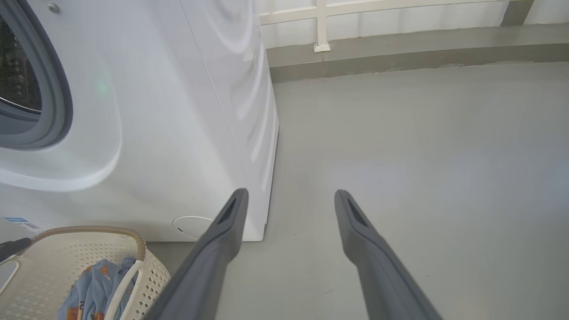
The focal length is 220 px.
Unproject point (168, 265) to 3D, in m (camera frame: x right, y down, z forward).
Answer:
(-0.239, 0.219, 0.445)

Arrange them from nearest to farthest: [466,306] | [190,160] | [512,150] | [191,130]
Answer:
1. [191,130]
2. [190,160]
3. [466,306]
4. [512,150]

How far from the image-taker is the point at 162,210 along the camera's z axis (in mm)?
361

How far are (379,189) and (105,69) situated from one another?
50.3 cm

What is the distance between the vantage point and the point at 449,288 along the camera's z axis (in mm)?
334

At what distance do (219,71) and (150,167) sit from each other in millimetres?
151

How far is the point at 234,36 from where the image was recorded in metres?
0.319

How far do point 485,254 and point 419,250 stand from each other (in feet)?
0.344

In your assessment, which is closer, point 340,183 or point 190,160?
point 190,160

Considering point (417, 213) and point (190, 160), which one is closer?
point (190, 160)

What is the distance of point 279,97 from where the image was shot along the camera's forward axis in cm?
85.4

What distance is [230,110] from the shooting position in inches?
11.69

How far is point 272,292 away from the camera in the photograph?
1.242ft

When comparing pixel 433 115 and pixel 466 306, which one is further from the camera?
pixel 433 115

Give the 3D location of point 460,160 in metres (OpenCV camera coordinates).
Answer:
(0.419, 0.000, 0.507)

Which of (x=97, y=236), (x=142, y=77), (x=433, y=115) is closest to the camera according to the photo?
(x=142, y=77)

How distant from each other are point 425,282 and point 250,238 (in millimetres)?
308

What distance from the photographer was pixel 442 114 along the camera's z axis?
24.86 inches

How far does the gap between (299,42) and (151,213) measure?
0.905 meters

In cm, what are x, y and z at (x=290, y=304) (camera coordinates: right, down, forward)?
(1.1, 24.1, 36.0)

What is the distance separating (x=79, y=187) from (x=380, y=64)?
963 mm

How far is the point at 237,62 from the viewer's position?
33.0 cm

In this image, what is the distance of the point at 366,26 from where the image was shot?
93.3 centimetres
